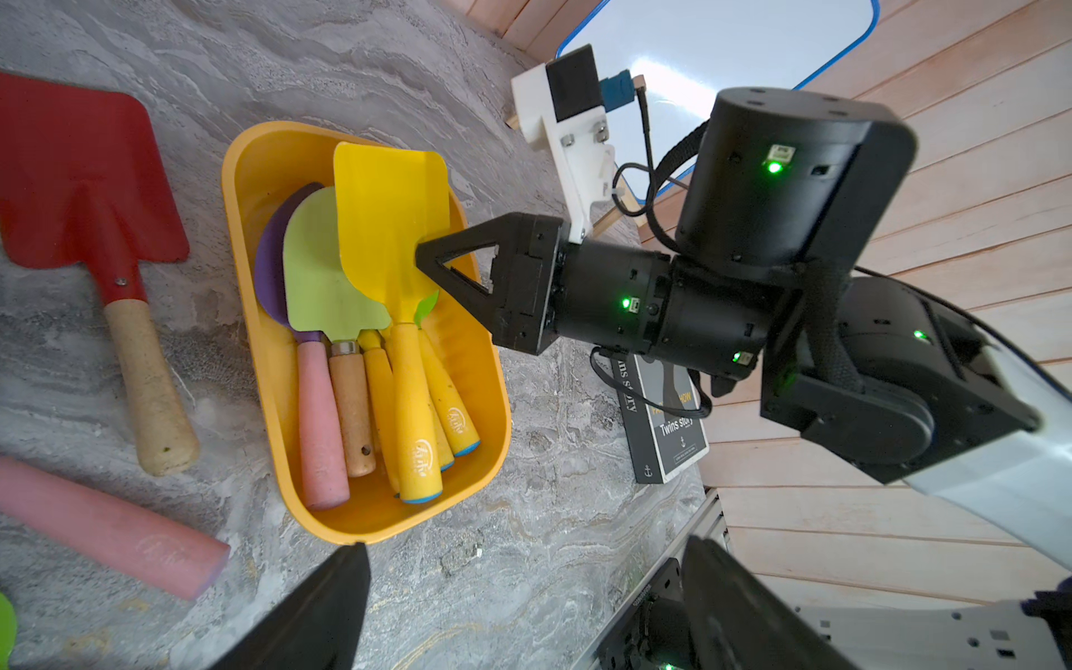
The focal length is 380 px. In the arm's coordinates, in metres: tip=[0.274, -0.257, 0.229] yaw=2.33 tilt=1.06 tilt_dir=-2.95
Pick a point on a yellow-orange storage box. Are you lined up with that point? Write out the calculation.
Yellow-orange storage box: at (370, 517)
Spot straight below the gripper: (326, 524)
Gap right in the picture: about 0.030 m
Gap up in the picture: about 0.002 m
Picture right, in the arm's axes = (cos(yaw), sin(yaw)) = (cos(2.33), sin(2.33)) = (-0.688, 0.725)
Picture up, in the arm's axes = (-sin(yaw), cos(yaw)) = (-0.725, -0.688)
Move = gap right * picture right + gap up * picture up = 0.030 * (-0.688, 0.725) + 0.002 * (-0.725, -0.688) = (-0.022, 0.020) m
Target = tip + move = (0.274, -0.257) + (-0.022, 0.020) = (0.252, -0.237) m
Length of the move = sqrt((-0.022)^2 + 0.020^2) = 0.030 m
Lined up (within 0.02 m)? 0.030 >= 0.02, so no
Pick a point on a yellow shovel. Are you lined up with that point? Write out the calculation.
Yellow shovel: at (388, 221)
Spot straight below the gripper: (326, 524)
Gap right in the picture: about -0.003 m
Gap up in the picture: about 0.158 m
Picture right, in the arm's axes = (cos(yaw), sin(yaw)) = (cos(2.33), sin(2.33)) = (-0.688, 0.725)
Picture up, in the arm's axes = (-sin(yaw), cos(yaw)) = (-0.725, -0.688)
Move = gap right * picture right + gap up * picture up = -0.003 * (-0.688, 0.725) + 0.158 * (-0.725, -0.688) = (-0.112, -0.111) m
Target = tip + move = (0.274, -0.257) + (-0.112, -0.111) = (0.162, -0.368) m
Length of the move = sqrt((-0.112)^2 + (-0.111)^2) = 0.158 m
Lined up (within 0.02 m)? 0.158 >= 0.02, so no
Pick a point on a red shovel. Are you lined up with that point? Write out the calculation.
Red shovel: at (88, 180)
Spot straight below the gripper: (326, 524)
Gap right in the picture: about -0.133 m
Gap up in the picture: about 0.165 m
Picture right, in the arm's axes = (cos(yaw), sin(yaw)) = (cos(2.33), sin(2.33)) = (-0.688, 0.725)
Picture up, in the arm's axes = (-sin(yaw), cos(yaw)) = (-0.725, -0.688)
Move = gap right * picture right + gap up * picture up = -0.133 * (-0.688, 0.725) + 0.165 * (-0.725, -0.688) = (-0.028, -0.210) m
Target = tip + move = (0.274, -0.257) + (-0.028, -0.210) = (0.246, -0.467) m
Length of the move = sqrt((-0.028)^2 + (-0.210)^2) = 0.212 m
Lined up (within 0.02 m)? 0.212 >= 0.02, so no
